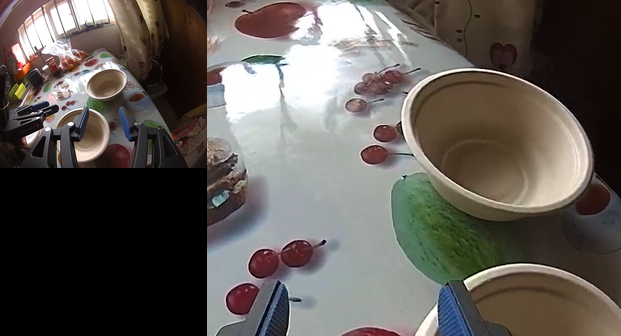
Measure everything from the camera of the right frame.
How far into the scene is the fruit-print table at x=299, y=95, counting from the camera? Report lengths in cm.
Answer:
approx. 31.7 centimetres
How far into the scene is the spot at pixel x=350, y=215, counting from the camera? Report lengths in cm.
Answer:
approx. 24.5 centimetres
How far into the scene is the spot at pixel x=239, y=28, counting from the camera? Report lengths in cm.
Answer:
approx. 38.3 centimetres
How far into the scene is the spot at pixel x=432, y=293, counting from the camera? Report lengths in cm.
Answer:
approx. 22.0 centimetres
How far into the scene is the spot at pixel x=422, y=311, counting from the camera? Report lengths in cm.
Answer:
approx. 21.1 centimetres
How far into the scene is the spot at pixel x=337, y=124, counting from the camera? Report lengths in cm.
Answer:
approx. 30.0 centimetres
